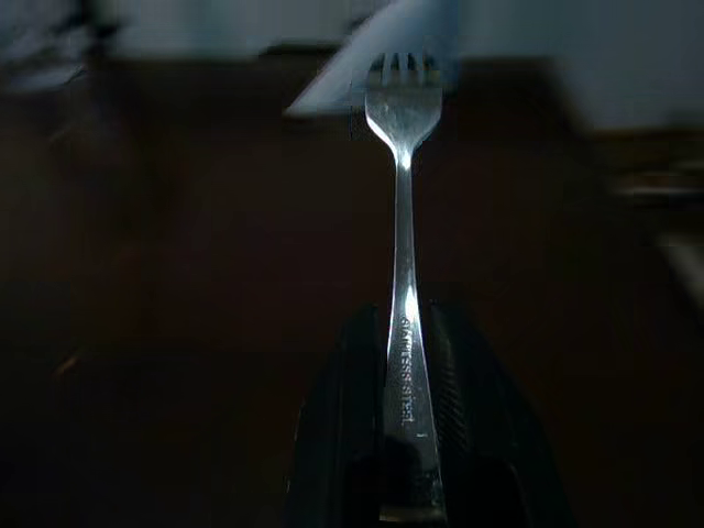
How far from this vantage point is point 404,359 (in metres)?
0.099

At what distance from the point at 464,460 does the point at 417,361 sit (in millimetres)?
32

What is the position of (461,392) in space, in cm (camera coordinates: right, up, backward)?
(1.8, -2.2, -7.4)

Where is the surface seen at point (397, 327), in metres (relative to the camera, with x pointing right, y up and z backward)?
(0.011, -0.016, -0.107)

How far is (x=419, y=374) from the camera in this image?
95 mm

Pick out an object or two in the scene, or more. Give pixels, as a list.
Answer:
- fork [403,220]

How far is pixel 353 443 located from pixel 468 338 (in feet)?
0.094

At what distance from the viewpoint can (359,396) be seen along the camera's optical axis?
0.238 ft

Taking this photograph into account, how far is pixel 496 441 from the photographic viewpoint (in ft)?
0.224

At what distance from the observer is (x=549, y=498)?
2.38 inches

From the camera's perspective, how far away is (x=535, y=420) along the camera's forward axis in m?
0.070

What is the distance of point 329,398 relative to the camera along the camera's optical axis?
0.075 meters

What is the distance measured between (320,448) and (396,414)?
0.026m

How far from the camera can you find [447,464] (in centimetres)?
6.7
